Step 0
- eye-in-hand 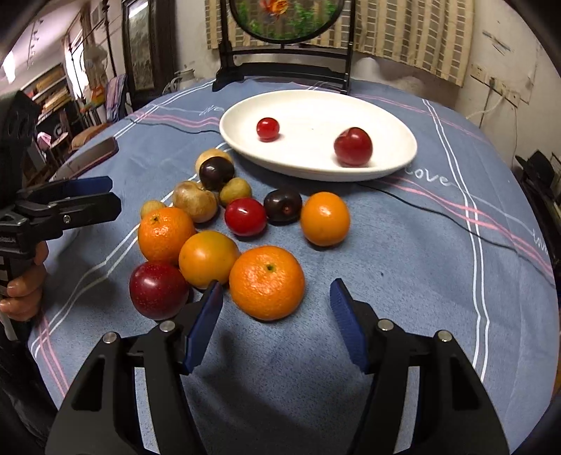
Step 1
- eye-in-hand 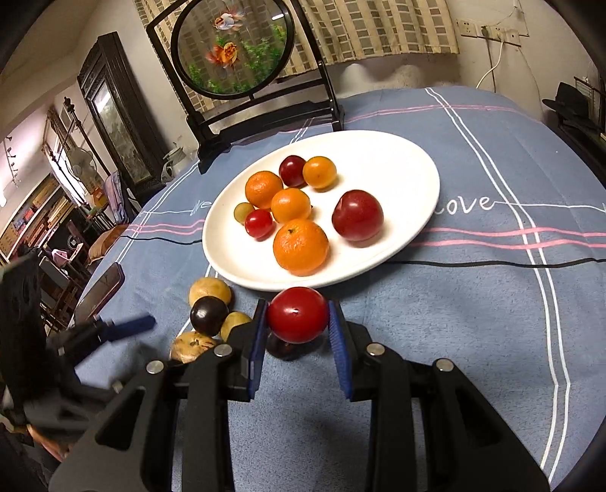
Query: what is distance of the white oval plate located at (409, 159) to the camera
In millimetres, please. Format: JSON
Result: {"answer_mm": 219}
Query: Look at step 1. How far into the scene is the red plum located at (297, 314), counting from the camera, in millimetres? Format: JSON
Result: {"answer_mm": 107}
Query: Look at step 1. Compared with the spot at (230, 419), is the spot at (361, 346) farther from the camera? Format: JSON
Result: {"answer": false}
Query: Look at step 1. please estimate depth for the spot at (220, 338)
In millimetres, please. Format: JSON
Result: {"answer_mm": 164}
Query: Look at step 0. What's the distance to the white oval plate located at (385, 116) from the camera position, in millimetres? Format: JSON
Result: {"answer_mm": 269}
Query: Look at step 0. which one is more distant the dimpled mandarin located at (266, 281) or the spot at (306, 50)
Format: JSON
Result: {"answer": "spot at (306, 50)"}
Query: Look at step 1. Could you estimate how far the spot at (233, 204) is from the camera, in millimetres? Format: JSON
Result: {"answer_mm": 291}
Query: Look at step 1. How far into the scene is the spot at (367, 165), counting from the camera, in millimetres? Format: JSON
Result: {"answer_mm": 262}
